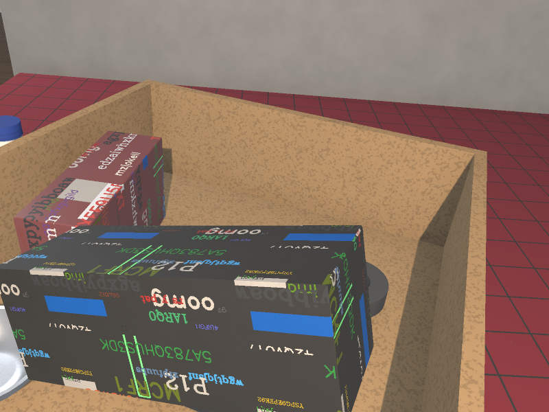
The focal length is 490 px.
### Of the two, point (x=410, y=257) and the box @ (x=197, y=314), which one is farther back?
Farther: point (x=410, y=257)

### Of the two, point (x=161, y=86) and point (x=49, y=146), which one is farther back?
Farther: point (x=161, y=86)

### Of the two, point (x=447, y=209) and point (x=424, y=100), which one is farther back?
Farther: point (x=424, y=100)

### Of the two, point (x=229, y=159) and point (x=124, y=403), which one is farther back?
Farther: point (x=229, y=159)

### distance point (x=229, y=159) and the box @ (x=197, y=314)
~391 millimeters

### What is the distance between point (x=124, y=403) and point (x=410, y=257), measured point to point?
323 millimeters or so.

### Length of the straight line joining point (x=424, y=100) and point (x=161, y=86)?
Estimated: 583 millimeters.

